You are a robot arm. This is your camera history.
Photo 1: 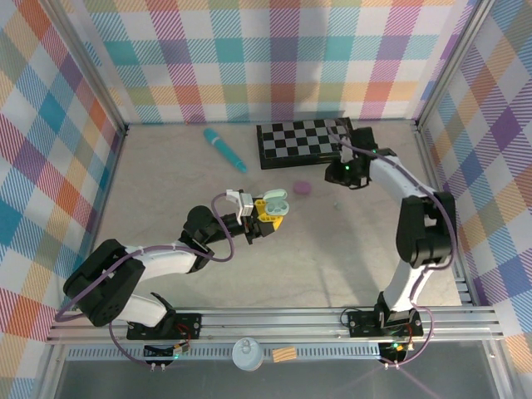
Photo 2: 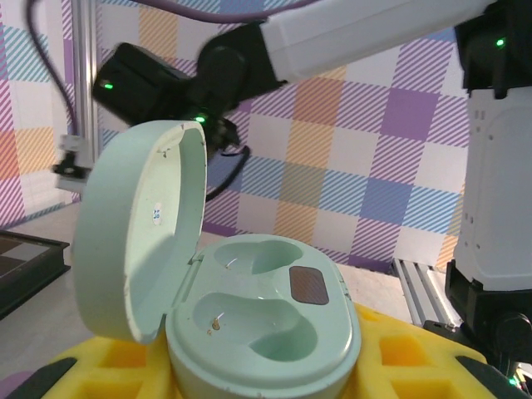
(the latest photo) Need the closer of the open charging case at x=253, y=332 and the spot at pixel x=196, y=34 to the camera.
The open charging case at x=253, y=332.
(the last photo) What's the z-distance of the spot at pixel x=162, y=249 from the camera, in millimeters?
86 millimetres.
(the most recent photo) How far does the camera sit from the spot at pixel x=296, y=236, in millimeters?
732 millimetres.
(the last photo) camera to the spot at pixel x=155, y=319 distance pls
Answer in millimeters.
66 millimetres.
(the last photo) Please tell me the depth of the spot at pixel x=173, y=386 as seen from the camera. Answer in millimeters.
60 millimetres.
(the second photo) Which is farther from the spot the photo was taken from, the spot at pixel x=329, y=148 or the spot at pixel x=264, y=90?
The spot at pixel x=329, y=148.
